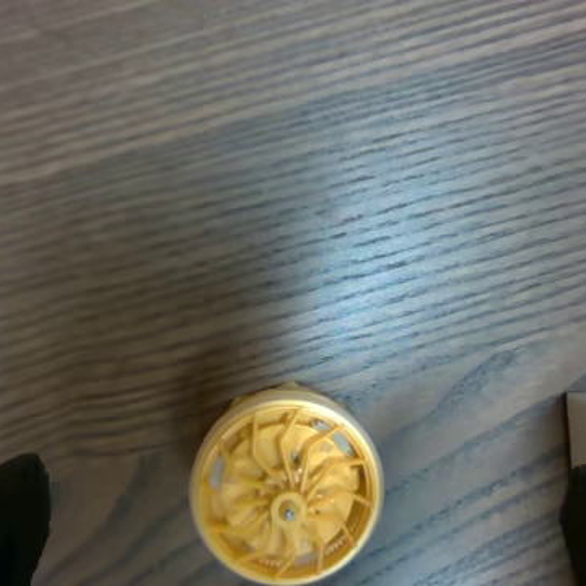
For this frame, decide whether the end effector is aligned with the yellow spoked toy to within 2 centimetres.
Answer: no
What's the z-distance of the yellow spoked toy from the camera? In centimetres, please.
Answer: 14.1 centimetres or so.
